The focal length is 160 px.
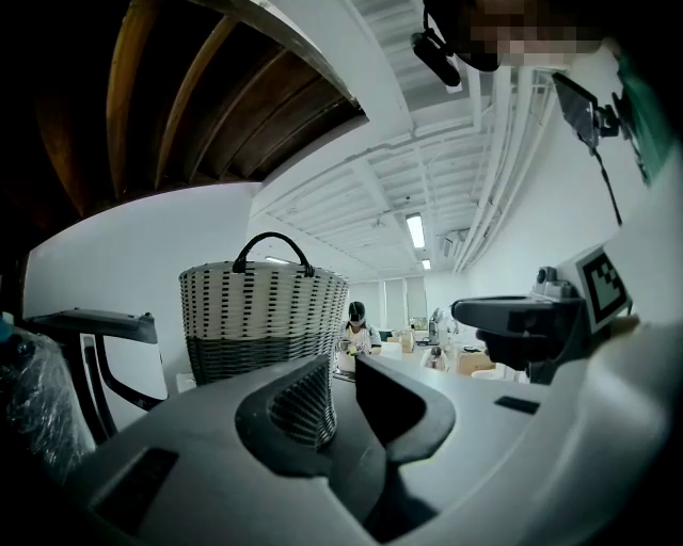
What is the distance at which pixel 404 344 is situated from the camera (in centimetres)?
406.6

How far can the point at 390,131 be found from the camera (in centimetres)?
90.3

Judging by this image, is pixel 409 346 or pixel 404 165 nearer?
pixel 404 165

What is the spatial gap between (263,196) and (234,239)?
632 mm

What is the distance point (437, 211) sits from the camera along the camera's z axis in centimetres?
220.2

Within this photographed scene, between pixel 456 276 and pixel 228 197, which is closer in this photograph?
pixel 228 197

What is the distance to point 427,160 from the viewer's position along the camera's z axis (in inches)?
53.04

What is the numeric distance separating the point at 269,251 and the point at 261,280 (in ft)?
12.580

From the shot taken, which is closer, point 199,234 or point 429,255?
point 199,234

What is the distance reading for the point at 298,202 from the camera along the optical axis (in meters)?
2.109

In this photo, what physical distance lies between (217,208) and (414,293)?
4.971 m

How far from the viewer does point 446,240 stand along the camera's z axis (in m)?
2.816

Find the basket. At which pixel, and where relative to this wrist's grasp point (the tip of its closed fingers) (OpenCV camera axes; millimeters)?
(261, 321), offset (-141, 26, 142)

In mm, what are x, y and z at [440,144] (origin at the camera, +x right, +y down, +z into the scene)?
(950, -1246, 1135)

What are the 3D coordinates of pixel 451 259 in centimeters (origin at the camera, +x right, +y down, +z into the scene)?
(303.7, -41.0, 386.8)

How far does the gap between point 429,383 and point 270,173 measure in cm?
198.2

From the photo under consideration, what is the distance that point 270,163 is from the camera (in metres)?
1.375

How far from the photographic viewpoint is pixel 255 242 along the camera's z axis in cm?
25.6
